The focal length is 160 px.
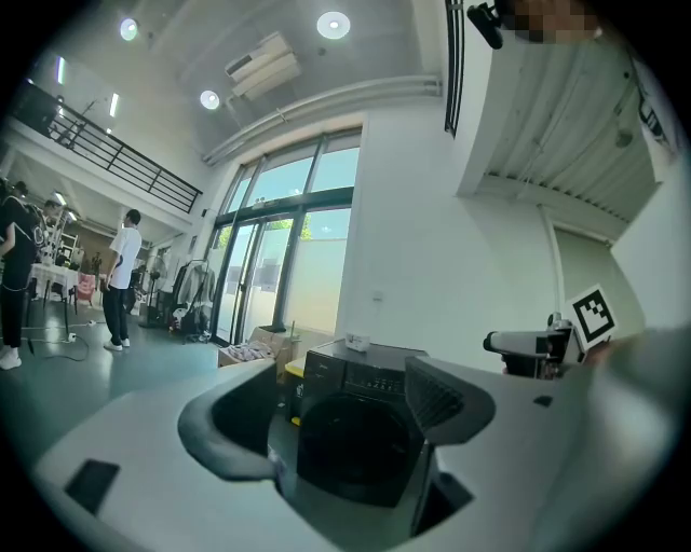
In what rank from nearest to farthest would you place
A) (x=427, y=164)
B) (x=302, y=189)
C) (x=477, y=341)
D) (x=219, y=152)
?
(x=477, y=341), (x=427, y=164), (x=302, y=189), (x=219, y=152)

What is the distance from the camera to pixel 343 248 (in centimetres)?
201.4

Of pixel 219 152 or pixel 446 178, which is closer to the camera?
pixel 446 178

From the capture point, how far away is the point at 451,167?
1.457m

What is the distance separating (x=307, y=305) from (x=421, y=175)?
82.46 inches

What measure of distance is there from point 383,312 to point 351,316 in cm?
30.7

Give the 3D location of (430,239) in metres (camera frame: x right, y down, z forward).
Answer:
(0.827, -0.378, 1.418)

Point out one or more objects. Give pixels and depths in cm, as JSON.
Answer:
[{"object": "machine", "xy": [362, 372], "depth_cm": 59.6}]

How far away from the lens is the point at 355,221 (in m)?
1.717

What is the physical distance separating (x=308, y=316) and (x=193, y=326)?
2241 millimetres

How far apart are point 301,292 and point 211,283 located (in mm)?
2074

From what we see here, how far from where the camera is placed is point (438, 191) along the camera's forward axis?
4.814 ft

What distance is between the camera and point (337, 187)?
2.320 meters

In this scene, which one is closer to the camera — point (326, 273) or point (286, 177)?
point (326, 273)

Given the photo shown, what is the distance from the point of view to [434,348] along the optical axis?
1228 mm

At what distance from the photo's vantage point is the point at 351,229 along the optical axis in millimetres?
1714

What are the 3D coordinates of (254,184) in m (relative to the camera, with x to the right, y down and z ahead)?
(-2.074, -2.219, 3.217)

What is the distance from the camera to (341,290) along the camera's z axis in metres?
1.606
